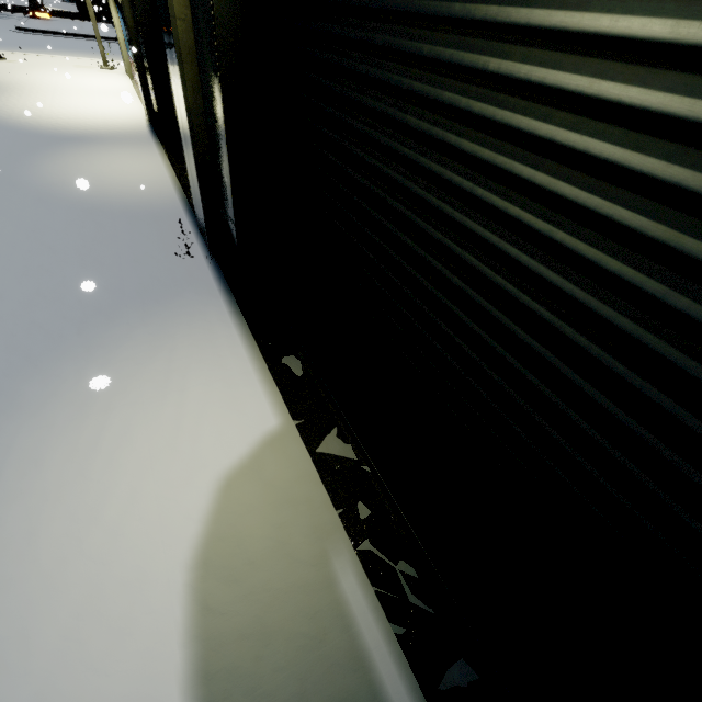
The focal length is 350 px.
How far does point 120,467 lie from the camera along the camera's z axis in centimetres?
291

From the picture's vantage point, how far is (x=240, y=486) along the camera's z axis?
2.92 m

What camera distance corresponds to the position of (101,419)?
127 inches

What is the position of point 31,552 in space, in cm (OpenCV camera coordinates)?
(-220, 139, 242)

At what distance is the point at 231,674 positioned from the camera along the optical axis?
6.89 feet

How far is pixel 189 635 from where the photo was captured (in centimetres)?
220

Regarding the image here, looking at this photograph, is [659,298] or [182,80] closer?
[659,298]

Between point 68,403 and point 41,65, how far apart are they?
64.5 ft

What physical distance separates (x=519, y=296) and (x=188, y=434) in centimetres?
297

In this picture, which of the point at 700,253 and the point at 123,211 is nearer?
the point at 700,253

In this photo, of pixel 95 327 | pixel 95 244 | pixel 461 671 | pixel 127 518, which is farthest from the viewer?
pixel 95 244

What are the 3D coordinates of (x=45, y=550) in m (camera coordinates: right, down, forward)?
(-2.12, 1.38, 2.43)

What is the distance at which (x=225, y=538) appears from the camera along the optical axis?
2631 millimetres

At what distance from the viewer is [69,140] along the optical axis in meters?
8.45

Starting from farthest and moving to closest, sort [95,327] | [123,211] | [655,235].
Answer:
[123,211], [95,327], [655,235]

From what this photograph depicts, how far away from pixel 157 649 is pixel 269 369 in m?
2.54

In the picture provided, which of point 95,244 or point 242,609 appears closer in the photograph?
point 242,609

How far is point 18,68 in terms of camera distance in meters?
13.6

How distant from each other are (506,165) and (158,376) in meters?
3.59

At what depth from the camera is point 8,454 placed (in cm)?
289

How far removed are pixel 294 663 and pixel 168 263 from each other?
4.96 m

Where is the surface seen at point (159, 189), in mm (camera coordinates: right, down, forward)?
(-3853, -3257, 7066)

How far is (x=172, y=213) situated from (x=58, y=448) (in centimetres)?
480
